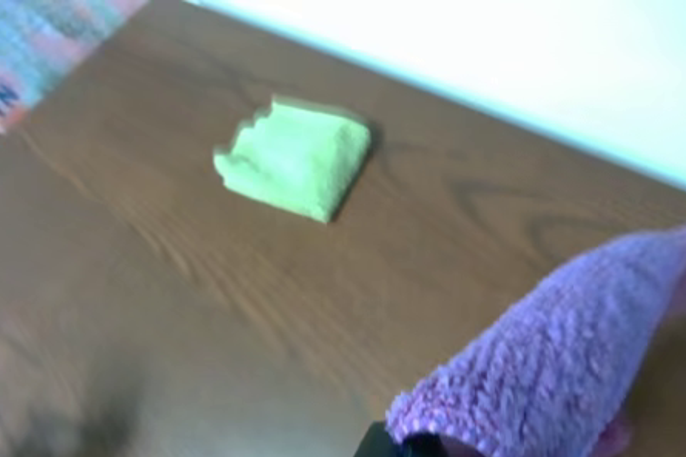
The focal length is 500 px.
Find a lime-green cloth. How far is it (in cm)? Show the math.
Location: (293, 159)
Edge pixels: (274, 204), (307, 104)
Apparent size = √((307 - 274)² + (204 - 104)²) = 105 px
True size ≈ 13.1 cm
Depth = focal length · true size / apparent size = 500 · 13.1 / 105 = 62.4 cm
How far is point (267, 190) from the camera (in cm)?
57.5
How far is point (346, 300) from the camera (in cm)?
51.5
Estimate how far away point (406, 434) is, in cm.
8.4
